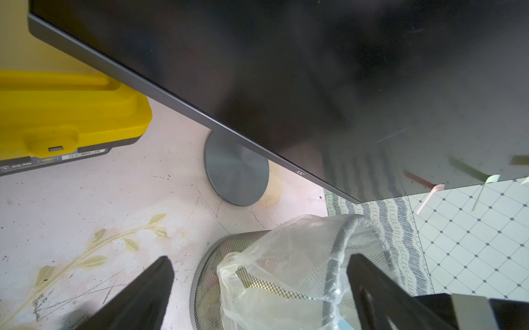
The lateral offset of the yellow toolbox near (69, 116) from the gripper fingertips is 14.1 cm to the left.
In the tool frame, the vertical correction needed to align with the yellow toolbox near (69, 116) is 5.4 cm up.
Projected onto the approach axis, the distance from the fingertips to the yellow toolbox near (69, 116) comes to 7.3 cm.
